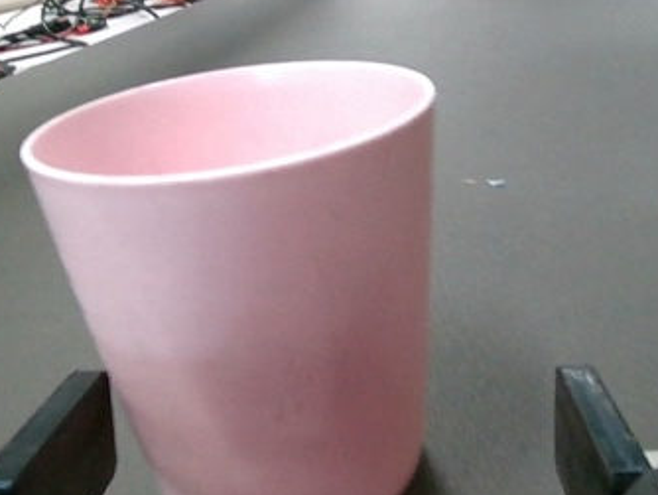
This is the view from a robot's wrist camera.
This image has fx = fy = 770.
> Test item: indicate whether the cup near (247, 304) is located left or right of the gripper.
Left.
